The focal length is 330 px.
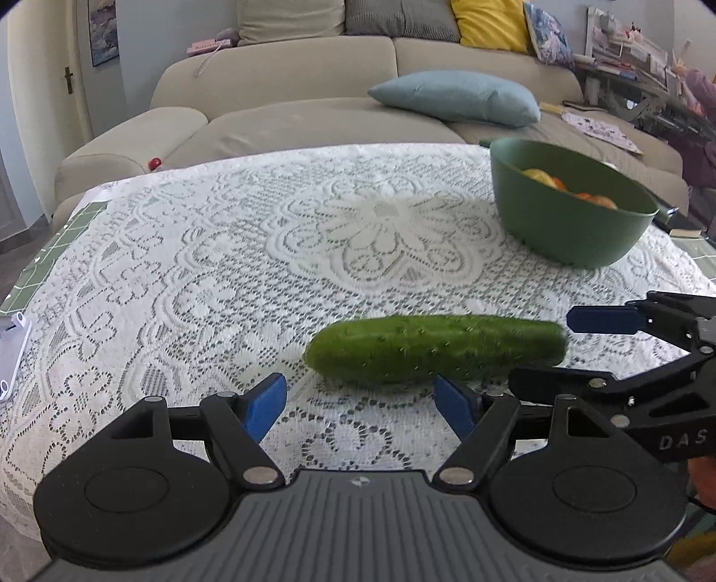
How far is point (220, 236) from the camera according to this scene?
326mm

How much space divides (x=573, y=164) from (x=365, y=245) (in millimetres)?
296

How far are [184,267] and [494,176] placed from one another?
312 mm

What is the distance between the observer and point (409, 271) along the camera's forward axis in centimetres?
27.4

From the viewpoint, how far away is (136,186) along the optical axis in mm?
484

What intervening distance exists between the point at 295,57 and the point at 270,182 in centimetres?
95.6

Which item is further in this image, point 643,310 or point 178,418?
point 643,310

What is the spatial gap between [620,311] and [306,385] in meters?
0.199

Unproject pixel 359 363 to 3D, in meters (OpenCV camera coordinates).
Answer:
(0.000, 0.034, 0.173)

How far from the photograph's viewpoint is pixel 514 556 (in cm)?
3.6

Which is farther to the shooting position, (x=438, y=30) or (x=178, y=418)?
(x=438, y=30)

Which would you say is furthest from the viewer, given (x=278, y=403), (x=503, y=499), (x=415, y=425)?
(x=415, y=425)

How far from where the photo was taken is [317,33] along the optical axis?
100.9 cm

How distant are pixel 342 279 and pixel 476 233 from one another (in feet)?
0.508

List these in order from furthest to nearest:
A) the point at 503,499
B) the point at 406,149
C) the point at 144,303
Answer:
the point at 406,149 → the point at 144,303 → the point at 503,499

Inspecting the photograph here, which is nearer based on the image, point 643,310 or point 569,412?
point 569,412

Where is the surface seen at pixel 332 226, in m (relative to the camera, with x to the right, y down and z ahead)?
(-0.028, -0.073, 0.333)

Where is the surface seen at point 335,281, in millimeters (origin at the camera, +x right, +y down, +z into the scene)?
(-19, -14, 267)

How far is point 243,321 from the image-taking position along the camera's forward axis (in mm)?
235

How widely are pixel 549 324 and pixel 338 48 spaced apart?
130.4 cm

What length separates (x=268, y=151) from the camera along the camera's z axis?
0.576m

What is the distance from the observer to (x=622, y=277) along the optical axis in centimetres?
27.0

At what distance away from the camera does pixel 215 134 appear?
0.689 metres
